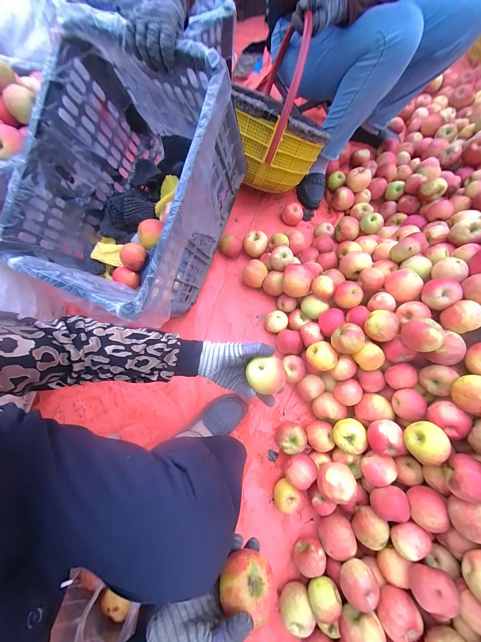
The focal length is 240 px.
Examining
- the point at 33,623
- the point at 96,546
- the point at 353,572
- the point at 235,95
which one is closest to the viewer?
the point at 96,546

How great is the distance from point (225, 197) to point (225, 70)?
0.28m

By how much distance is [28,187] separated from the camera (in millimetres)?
500

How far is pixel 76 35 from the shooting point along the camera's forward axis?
1.563 ft

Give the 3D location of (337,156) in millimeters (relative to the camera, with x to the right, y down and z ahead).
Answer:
(328, -558, 829)

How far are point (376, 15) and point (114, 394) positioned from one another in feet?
3.57

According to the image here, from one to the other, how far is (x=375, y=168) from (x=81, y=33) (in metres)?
0.92

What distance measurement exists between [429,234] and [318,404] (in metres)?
0.57

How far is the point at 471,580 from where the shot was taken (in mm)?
413

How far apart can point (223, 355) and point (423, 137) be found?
1.20m

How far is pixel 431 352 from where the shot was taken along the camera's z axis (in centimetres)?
52.4

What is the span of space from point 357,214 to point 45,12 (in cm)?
121.3

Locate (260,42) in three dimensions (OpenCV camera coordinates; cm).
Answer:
(8.4, -119.3, 104.6)

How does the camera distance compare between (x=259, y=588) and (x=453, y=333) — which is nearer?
(x=259, y=588)

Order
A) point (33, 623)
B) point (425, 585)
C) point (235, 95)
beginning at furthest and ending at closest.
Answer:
1. point (235, 95)
2. point (425, 585)
3. point (33, 623)

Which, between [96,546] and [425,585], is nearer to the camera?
[96,546]

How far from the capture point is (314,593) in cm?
49.9

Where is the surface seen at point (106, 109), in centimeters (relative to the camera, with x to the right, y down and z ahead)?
(-33.4, -52.9, 60.9)

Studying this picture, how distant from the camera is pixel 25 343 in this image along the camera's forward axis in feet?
0.86

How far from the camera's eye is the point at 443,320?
1.755ft

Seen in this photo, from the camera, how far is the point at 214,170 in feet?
1.81

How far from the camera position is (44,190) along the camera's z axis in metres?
0.54

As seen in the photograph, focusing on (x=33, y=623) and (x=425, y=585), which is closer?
(x=33, y=623)
